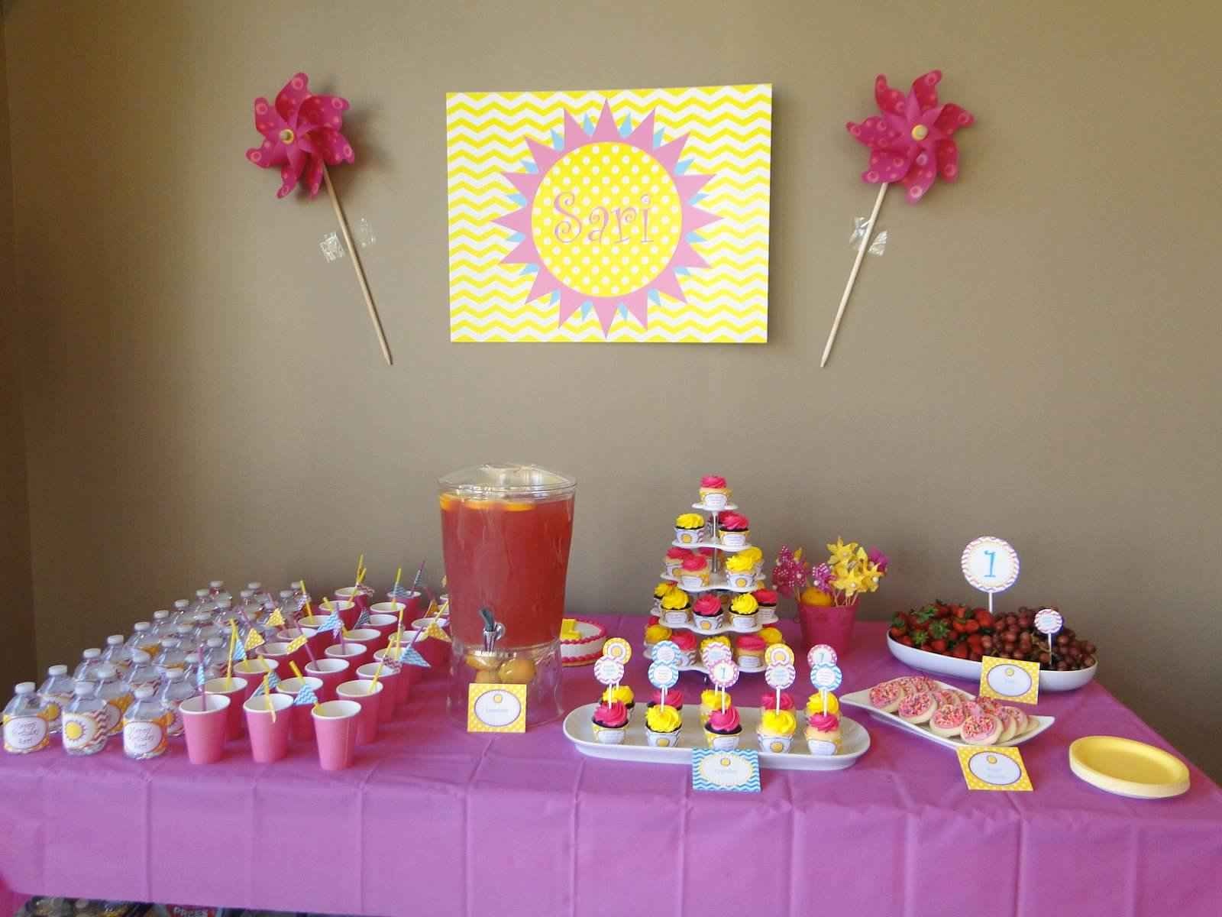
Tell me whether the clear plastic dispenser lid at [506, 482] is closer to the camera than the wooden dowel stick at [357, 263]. Yes.
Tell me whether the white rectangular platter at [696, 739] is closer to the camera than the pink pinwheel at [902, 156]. Yes.
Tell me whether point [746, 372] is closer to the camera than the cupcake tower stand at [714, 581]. No.
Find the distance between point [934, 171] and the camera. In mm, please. 2013 mm.
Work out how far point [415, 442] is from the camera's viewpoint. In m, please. 2.187 m.
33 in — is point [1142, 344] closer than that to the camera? No.
